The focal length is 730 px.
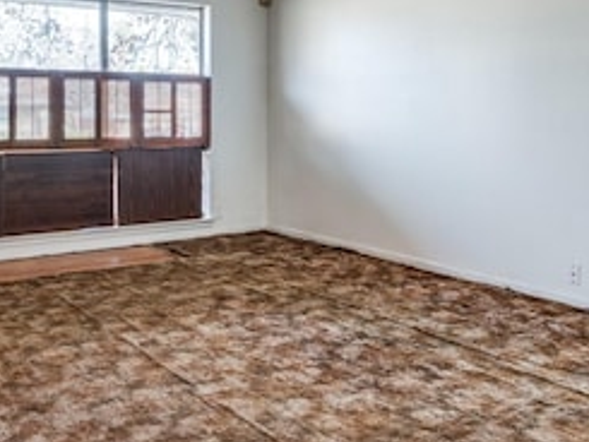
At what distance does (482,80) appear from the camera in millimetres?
5174

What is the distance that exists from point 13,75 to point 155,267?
1919 millimetres

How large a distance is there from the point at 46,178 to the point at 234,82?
205 centimetres

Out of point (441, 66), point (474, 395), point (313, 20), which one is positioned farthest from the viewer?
point (313, 20)

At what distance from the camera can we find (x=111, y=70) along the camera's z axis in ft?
20.1

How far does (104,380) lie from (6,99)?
317 cm

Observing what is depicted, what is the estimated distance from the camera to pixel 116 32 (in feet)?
20.1

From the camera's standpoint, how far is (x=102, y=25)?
237 inches

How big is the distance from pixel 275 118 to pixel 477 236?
99.3 inches

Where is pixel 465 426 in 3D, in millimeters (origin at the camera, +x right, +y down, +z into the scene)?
(630, 758, 2980)

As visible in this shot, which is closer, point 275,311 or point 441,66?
point 275,311

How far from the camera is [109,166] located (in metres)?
6.20

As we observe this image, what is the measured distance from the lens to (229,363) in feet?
11.8

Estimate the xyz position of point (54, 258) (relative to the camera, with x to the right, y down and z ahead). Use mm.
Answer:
(-1950, 286, 5821)

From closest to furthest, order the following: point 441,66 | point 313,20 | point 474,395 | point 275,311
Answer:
point 474,395 → point 275,311 → point 441,66 → point 313,20

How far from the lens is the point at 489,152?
5.19 meters

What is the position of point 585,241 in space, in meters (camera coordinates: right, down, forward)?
(1.75, 0.09, 4.72)

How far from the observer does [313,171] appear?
6699mm

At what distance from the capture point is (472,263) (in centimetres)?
540

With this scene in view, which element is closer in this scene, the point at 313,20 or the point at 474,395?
the point at 474,395

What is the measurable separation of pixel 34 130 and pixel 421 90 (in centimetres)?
311

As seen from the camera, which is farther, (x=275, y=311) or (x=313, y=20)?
(x=313, y=20)

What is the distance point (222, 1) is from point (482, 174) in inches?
118
